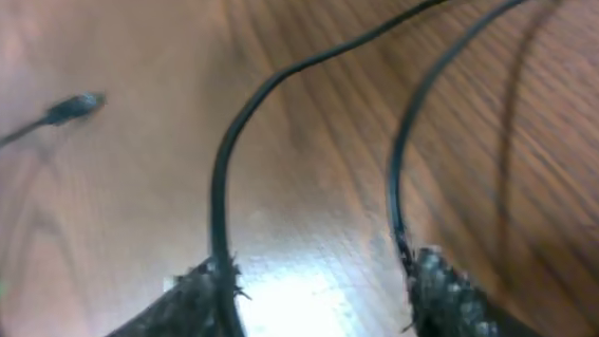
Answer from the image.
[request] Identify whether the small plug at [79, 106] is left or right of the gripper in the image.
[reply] Left
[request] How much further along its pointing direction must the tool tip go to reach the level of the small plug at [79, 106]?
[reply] 0.197 metres
